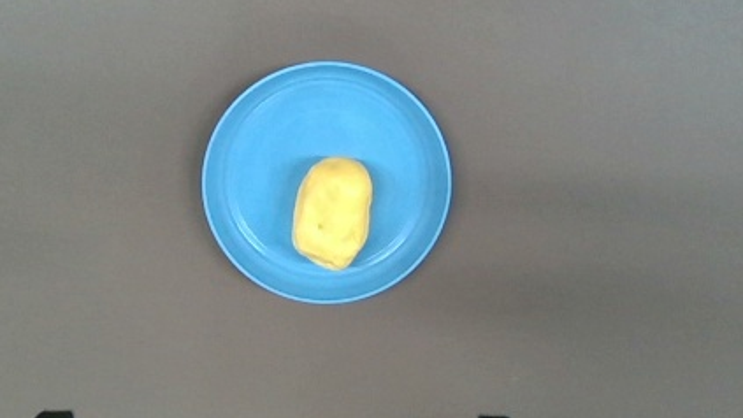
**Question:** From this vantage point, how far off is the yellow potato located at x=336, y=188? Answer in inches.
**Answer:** About 20.5 inches from the camera.

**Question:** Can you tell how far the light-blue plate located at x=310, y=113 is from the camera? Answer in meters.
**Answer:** 0.546 meters or so.

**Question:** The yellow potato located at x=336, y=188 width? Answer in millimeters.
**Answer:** It's about 58 millimeters across.

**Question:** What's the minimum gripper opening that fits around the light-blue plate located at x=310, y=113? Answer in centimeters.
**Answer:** Around 19.9 centimeters across.

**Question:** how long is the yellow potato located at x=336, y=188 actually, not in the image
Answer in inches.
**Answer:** Best guess, 3.3 inches.

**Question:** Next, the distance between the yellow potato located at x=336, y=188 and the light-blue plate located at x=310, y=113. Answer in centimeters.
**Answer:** Around 6.9 centimeters, point to point.

